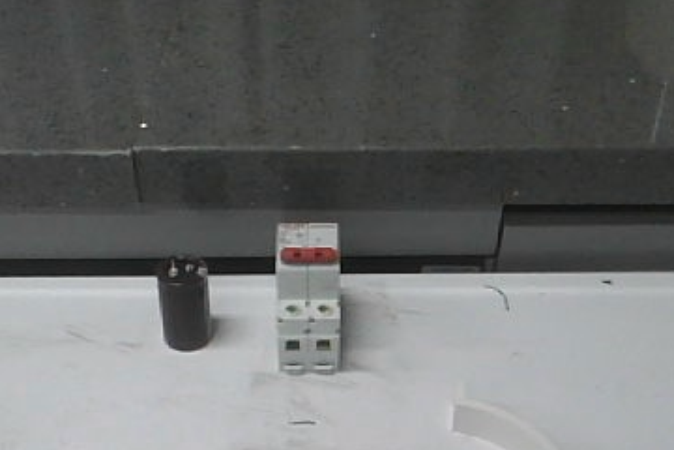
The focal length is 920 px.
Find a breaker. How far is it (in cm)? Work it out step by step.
Position in the image: (306, 244)
Opposite edges: (307, 224), (307, 370)
Span in pixels = 370 - 224 = 146 px
True span: about 8.4 cm
Distance = focal length * true span / span in pixels = 920 * 8.4 / 146 = 52.9 cm
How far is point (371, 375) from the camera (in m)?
0.533
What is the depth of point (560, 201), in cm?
55.8
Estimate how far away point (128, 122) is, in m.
0.568
